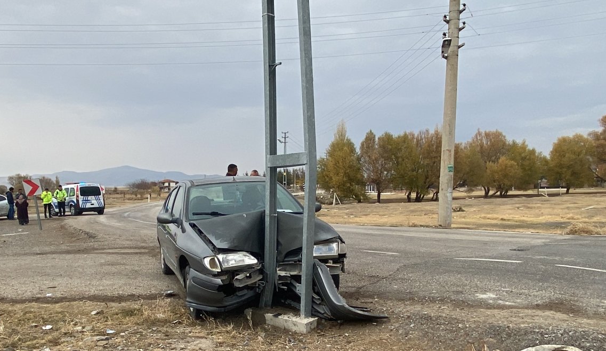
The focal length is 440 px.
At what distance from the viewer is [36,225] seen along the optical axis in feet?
69.6

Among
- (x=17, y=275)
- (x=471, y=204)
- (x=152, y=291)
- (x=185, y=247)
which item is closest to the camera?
(x=185, y=247)

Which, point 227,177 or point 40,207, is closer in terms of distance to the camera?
point 227,177

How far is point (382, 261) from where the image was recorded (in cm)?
837

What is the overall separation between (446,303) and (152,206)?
153 feet

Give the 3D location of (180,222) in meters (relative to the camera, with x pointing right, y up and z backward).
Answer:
(-1.57, -0.61, -5.60)

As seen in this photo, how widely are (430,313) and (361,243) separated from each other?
6724mm

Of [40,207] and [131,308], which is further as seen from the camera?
[40,207]

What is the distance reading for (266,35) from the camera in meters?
4.76

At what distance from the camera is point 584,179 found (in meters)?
68.4

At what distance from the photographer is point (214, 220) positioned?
197 inches

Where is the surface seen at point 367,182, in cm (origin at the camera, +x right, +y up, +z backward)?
(903, -98, -6109)

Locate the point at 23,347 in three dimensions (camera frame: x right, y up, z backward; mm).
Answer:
(-2486, -1530, -3863)

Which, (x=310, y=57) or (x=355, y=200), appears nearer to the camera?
(x=310, y=57)

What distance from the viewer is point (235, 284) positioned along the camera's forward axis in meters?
4.42

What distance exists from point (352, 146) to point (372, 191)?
44.9 feet

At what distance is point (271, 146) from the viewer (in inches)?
188

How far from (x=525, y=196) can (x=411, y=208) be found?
35.4m

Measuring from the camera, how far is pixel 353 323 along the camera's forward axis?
444cm

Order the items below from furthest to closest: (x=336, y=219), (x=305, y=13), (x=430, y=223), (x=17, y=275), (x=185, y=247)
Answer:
(x=336, y=219), (x=430, y=223), (x=17, y=275), (x=185, y=247), (x=305, y=13)

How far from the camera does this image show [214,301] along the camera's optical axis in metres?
4.39

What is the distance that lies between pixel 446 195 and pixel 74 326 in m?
15.7

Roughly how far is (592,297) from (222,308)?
14.4 ft
